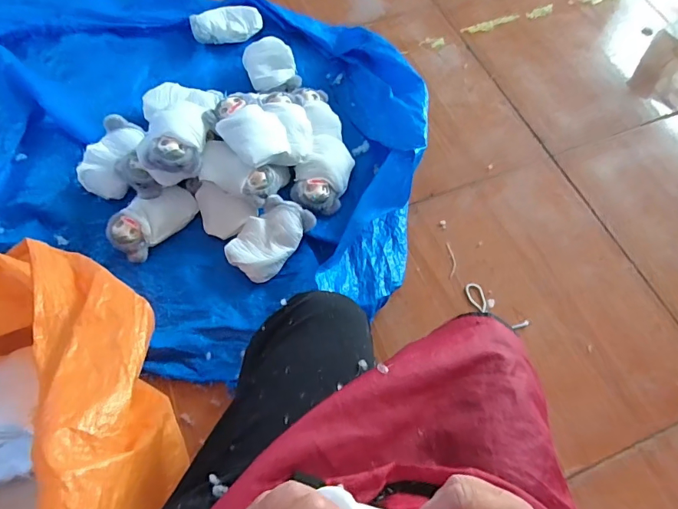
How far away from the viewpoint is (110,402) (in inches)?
19.40

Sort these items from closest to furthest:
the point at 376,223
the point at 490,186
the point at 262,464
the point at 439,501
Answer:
the point at 439,501
the point at 262,464
the point at 376,223
the point at 490,186

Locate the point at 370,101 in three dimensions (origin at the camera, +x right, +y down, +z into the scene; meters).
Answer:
(0.077, -0.369, 1.048)

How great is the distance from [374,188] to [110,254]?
57.0 centimetres

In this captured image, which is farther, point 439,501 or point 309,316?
point 309,316

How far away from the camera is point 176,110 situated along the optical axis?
91.9 cm

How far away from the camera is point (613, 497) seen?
2.445 feet

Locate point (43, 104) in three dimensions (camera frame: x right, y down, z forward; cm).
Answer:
(-70.2, -35.6, 103.1)

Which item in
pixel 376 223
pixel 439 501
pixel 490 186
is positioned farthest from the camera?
pixel 490 186

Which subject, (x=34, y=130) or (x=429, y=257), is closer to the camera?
(x=429, y=257)

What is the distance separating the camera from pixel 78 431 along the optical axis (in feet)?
1.48

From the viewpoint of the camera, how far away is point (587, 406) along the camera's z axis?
2.629 feet

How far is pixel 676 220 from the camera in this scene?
957mm

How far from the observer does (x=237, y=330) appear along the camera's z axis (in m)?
0.84

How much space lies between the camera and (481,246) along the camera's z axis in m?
0.93

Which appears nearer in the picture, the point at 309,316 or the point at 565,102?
the point at 309,316

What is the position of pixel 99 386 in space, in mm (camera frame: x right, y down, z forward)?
(-277, 153, 502)

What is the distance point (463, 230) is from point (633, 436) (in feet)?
1.60

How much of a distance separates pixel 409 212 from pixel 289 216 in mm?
267

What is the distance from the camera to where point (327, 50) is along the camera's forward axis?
3.729 ft

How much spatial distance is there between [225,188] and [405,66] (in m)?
0.51

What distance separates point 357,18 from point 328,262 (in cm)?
78.2

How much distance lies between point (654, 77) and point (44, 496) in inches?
66.34
